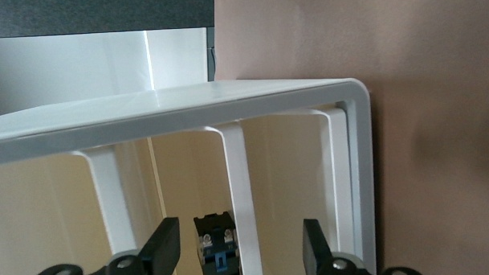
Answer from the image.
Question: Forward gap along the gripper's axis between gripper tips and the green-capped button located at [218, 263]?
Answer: About 2.8 in.

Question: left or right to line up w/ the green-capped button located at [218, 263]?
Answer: Left.

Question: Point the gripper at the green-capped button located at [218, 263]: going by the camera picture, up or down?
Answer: Down.

